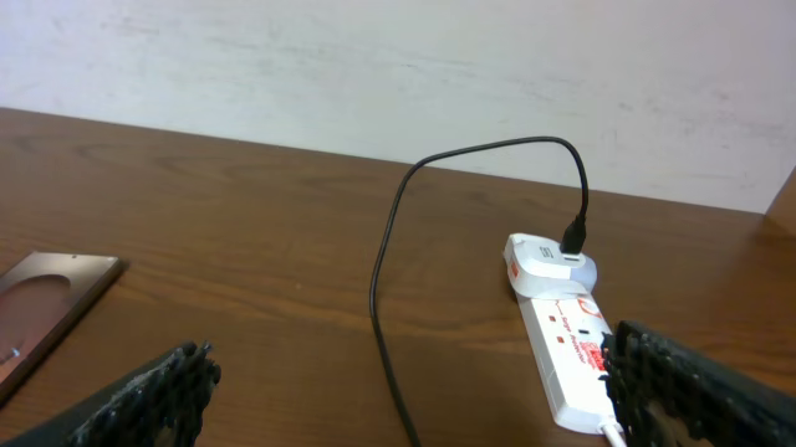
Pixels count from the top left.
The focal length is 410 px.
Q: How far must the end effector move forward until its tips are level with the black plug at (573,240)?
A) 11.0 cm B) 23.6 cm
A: B)
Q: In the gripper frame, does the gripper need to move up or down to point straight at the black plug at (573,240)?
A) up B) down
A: B)
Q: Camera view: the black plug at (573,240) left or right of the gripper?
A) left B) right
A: B)
